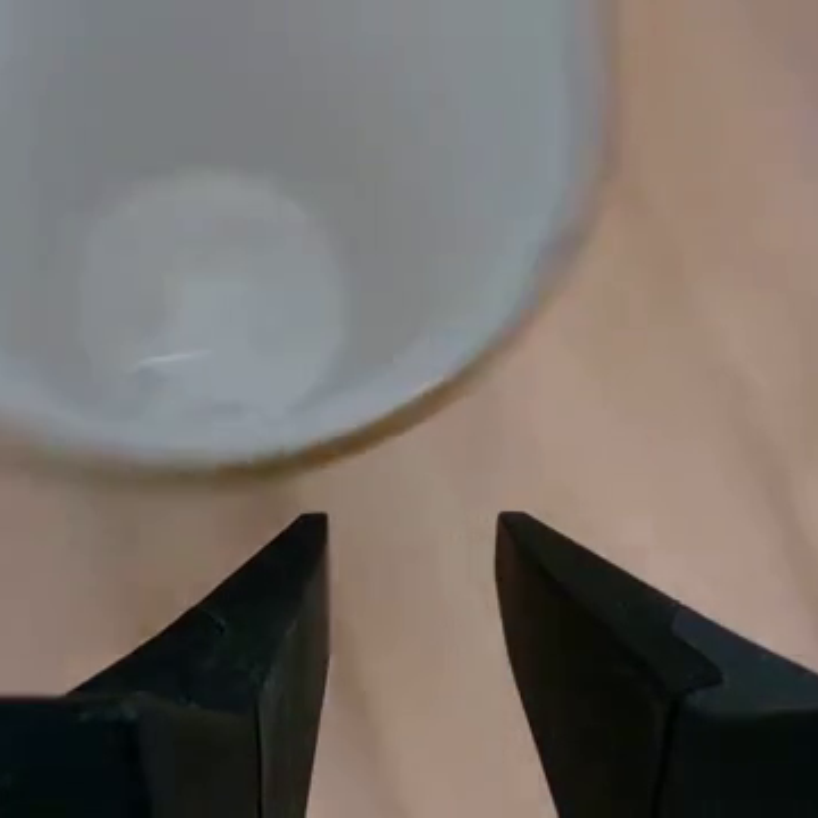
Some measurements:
Q1. What direction, left or right, puts the gripper in line with the mug?
A1. left

Q2. From the gripper's perspective, how far above or below its aim is the mug?
A2. up 3.4 cm

Q3. if the hand moves 4.4 cm straight ahead, does it still fall short of the mug
A3. yes

